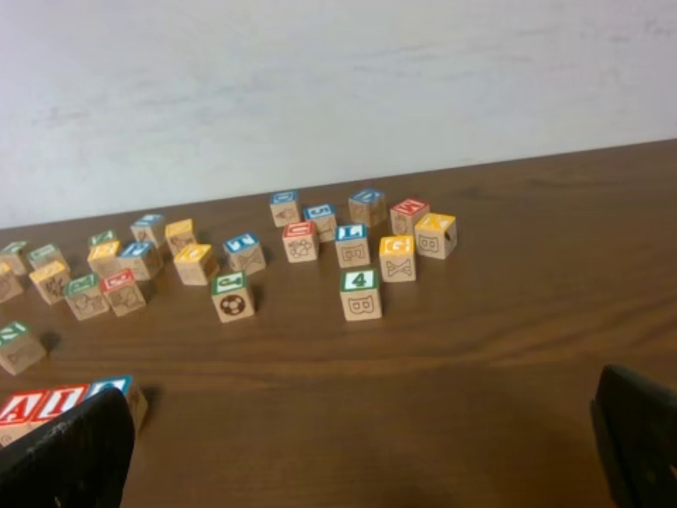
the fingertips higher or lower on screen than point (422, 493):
higher
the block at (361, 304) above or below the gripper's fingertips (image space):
above
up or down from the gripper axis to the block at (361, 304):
down
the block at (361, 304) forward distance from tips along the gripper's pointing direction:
0.25 meters
